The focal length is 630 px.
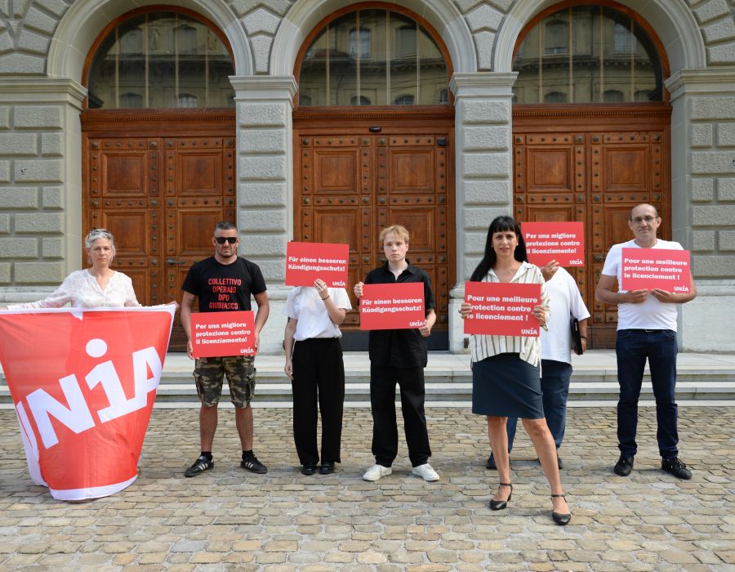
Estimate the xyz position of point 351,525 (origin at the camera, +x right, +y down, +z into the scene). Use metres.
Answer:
(-0.10, 1.50, 3.96)

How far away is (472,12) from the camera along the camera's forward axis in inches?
424

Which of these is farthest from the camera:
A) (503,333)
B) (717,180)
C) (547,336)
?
(717,180)

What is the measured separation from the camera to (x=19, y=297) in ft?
34.8

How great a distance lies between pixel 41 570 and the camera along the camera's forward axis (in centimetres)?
332

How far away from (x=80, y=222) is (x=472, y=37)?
24.8ft

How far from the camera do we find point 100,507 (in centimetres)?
433

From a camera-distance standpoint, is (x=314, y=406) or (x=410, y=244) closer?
(x=314, y=406)

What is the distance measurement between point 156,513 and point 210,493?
49cm

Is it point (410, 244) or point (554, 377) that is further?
point (410, 244)

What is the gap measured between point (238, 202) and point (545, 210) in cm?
537

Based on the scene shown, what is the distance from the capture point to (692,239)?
34.5 feet

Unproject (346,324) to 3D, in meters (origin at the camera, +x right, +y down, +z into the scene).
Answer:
(-0.37, 0.69, 11.19)

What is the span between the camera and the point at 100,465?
15.0ft

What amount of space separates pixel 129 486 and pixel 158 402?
10.9 ft

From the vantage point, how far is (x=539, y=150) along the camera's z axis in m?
11.3

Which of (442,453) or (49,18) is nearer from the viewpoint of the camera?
(442,453)

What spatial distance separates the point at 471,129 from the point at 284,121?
317 cm

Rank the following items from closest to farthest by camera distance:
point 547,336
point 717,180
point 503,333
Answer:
point 503,333, point 547,336, point 717,180

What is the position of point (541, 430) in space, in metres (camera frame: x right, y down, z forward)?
(1.12, 0.93, 4.07)

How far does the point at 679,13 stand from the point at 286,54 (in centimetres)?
670

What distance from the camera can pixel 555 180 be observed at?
11258 mm

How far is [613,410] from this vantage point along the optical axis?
7.54 metres
